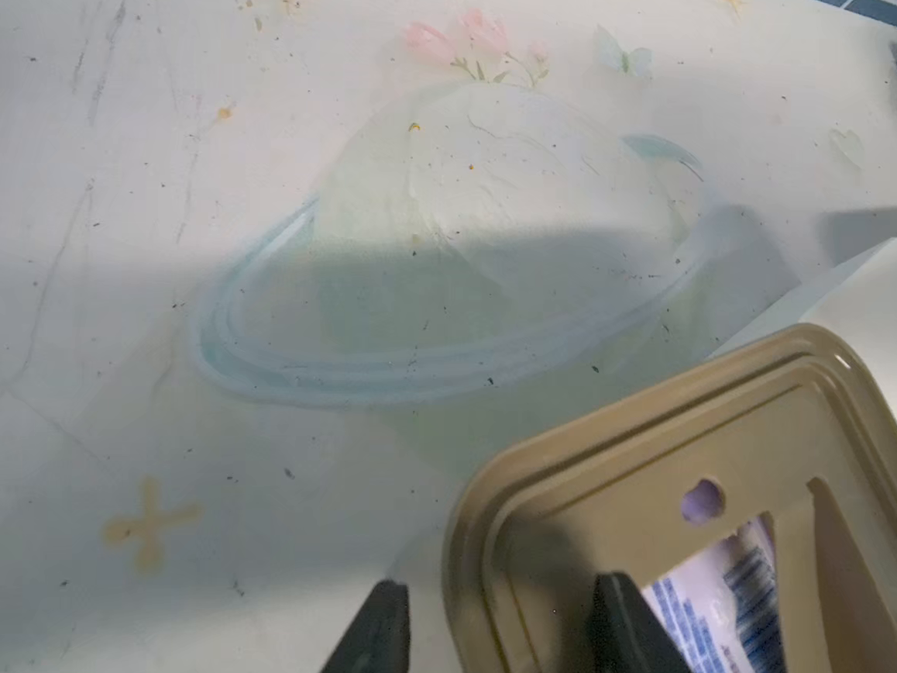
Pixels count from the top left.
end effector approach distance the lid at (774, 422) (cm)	2.7
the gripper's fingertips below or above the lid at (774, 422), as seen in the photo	below
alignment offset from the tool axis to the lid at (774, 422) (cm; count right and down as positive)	[6.0, -1.2]
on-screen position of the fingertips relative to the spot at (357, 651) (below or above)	above
